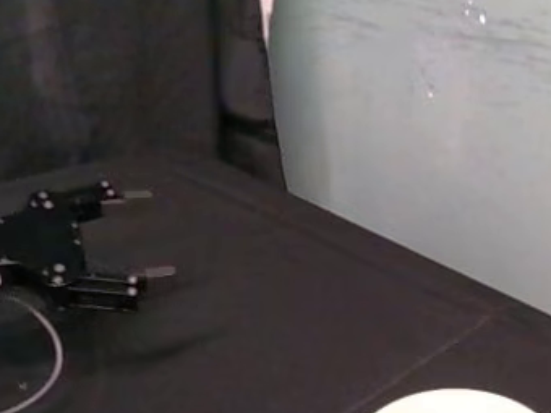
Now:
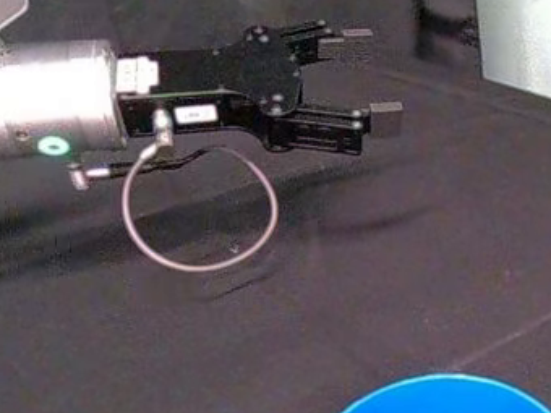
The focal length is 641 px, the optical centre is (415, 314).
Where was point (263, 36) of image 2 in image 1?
[47, 202]
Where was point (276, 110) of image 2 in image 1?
[57, 281]
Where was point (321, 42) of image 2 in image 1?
[103, 204]
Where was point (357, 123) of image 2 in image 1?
[132, 290]
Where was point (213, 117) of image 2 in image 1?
out of view
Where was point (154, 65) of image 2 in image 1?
out of view
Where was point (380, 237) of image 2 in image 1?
[164, 367]
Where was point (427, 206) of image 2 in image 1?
[209, 333]
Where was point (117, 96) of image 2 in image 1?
out of view
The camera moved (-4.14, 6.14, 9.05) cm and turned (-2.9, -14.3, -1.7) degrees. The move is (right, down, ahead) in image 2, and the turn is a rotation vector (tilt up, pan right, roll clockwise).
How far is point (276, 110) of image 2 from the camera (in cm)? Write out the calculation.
Match in image 1: (57, 281)
Lens distortion: small
Without the rotation = (57, 281) rotated by (2.9, 14.3, 1.7) degrees = (245, 246)
Shift in y = 246 - 110 = 136 px
Pixels from centre = 246 - 314 = -68 px
Depth = (focal length * move down - pixels from centre * move ahead) / shift = (641 * 6.14 - (-68) * 9.05) / 136 = (3935.74 - (-615.4)) / 136 = 4551.14 / 136 = 33.5 cm
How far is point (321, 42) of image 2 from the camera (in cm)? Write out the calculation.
Match in image 1: (103, 204)
Lens distortion: small
Without the rotation = (103, 204) rotated by (2.9, 14.3, 1.7) degrees = (284, 174)
Shift in y = 174 - 42 = 132 px
Pixels from centre = 174 - 314 = -140 px
Depth = (focal length * move down - pixels from centre * move ahead) / shift = (641 * 6.14 - (-140) * 9.05) / 132 = (3935.74 - (-1267)) / 132 = 5202.74 / 132 = 39.4 cm
